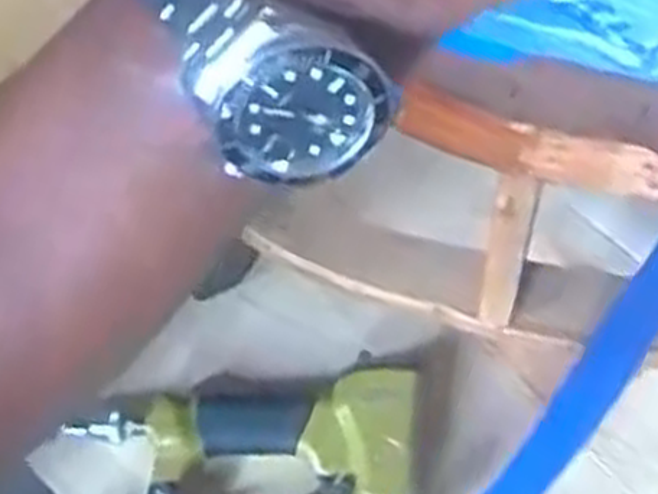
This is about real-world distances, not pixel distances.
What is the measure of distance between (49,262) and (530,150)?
0.227 metres

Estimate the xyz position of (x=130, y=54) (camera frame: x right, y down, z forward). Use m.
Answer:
(-0.043, -0.042, 0.243)

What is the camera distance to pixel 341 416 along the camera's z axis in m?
0.688

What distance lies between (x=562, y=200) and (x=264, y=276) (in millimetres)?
227

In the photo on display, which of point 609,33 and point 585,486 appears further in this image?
point 585,486

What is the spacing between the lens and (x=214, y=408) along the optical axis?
2.302 feet

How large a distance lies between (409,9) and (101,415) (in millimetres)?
509

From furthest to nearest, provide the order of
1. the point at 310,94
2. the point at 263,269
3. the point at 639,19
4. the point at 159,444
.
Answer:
the point at 263,269 → the point at 159,444 → the point at 639,19 → the point at 310,94

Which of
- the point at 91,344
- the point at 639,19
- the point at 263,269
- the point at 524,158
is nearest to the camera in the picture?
the point at 91,344

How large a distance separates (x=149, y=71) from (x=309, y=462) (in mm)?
508

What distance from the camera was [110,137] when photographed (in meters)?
0.251

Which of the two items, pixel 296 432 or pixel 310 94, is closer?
pixel 310 94

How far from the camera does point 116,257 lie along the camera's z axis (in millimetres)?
260

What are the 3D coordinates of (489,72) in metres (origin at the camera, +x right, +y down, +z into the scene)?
(0.062, -0.067, 0.427)

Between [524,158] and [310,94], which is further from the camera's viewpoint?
[524,158]

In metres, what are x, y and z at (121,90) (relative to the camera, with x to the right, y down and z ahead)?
(-0.045, -0.034, 0.247)

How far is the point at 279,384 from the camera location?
0.715 meters

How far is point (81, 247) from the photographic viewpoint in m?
0.259

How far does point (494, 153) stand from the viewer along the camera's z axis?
0.440 meters

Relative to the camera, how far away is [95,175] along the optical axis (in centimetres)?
25.4

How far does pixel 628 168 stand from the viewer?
16.78 inches

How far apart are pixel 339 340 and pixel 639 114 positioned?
0.361m

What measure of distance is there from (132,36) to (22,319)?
73 mm
